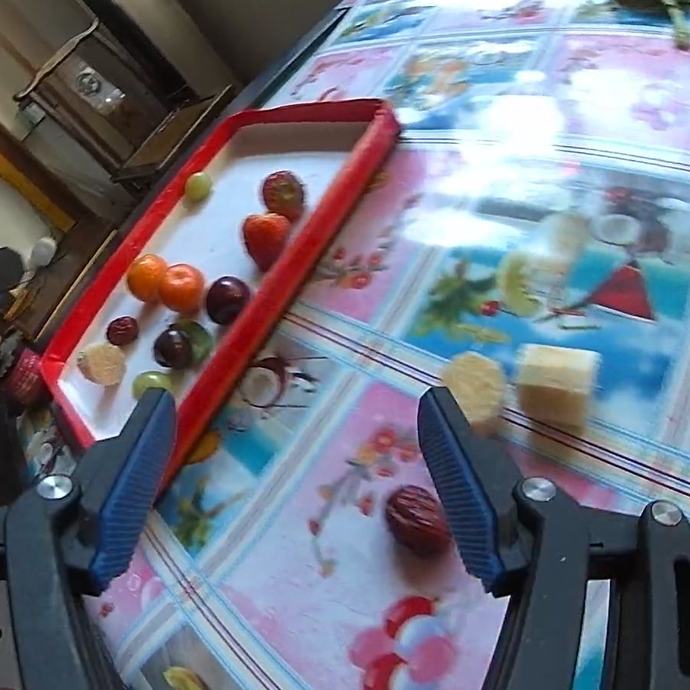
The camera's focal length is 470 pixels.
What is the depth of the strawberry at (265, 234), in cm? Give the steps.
True size ~ 3.2 cm
Edges: (247, 253), (284, 216)
Size in pixels = sqrt((284 - 247)**2 + (253 - 216)**2) = 52 px
Distance from the camera = focal length * true size / size in pixels = 470 * 3.2 / 52 = 28.9 cm
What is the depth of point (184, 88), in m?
1.807
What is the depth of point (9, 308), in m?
1.836
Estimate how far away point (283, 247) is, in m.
0.293
